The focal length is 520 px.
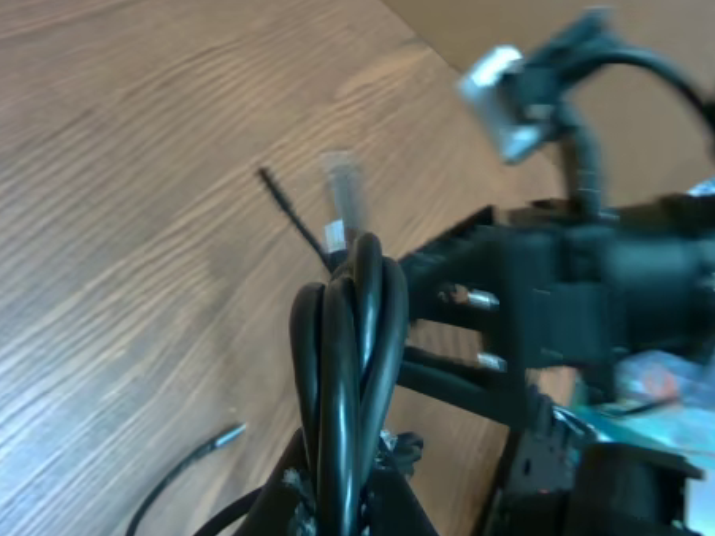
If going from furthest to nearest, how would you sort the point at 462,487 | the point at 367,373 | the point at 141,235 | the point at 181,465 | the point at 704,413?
1. the point at 704,413
2. the point at 462,487
3. the point at 141,235
4. the point at 181,465
5. the point at 367,373

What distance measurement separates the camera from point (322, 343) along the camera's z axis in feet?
0.27

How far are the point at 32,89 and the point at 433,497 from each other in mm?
480

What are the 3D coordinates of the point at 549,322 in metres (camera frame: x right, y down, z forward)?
(0.063, 0.018, 0.171)

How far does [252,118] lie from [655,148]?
56.0 centimetres

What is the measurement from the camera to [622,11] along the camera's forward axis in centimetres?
65.1

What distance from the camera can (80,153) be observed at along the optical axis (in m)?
0.42

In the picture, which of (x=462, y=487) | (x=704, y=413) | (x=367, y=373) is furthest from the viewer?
(x=704, y=413)

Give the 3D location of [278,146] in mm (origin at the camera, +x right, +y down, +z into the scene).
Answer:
(-82, -125, 532)

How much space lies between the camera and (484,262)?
0.566 ft

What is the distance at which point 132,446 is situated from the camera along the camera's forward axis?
13.33 inches

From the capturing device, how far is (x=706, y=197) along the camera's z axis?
0.20m

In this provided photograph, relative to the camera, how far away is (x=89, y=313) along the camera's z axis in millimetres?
364

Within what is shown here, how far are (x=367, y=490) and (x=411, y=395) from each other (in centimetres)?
41.3

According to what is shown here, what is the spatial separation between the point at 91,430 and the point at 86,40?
14.02 inches

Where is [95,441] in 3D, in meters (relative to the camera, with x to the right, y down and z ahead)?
(-0.171, 0.113, 0.330)

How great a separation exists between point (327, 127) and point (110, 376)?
356 millimetres

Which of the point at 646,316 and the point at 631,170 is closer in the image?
the point at 646,316

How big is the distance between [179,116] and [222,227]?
0.12m

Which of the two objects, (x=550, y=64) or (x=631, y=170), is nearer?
(x=550, y=64)

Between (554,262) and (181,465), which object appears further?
(181,465)

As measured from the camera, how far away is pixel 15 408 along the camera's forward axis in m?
0.32

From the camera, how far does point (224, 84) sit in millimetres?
534
